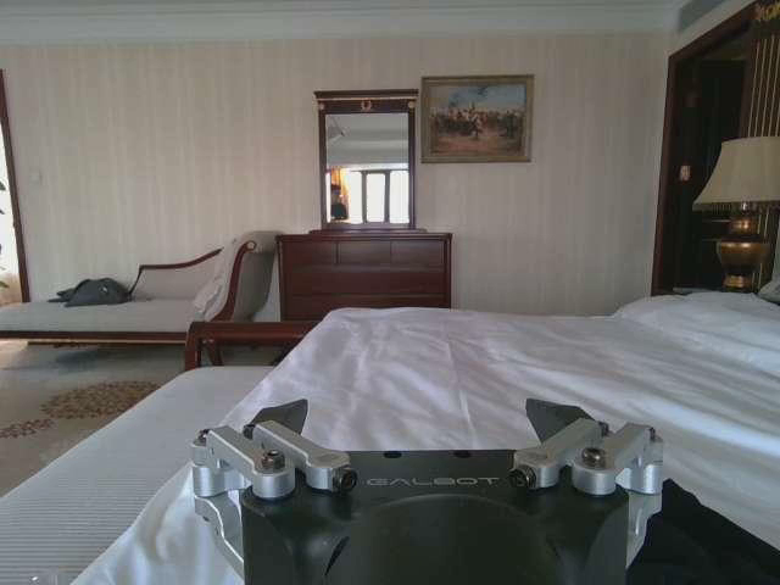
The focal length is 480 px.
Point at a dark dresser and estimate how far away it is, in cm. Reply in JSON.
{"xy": [363, 273], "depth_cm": 315.0}
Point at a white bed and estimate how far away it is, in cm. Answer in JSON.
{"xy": [511, 366], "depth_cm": 104.7}
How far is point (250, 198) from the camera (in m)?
3.56
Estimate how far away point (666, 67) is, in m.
3.36
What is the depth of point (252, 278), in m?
3.08
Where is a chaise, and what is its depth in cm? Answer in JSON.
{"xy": [146, 311], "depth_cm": 307.0}
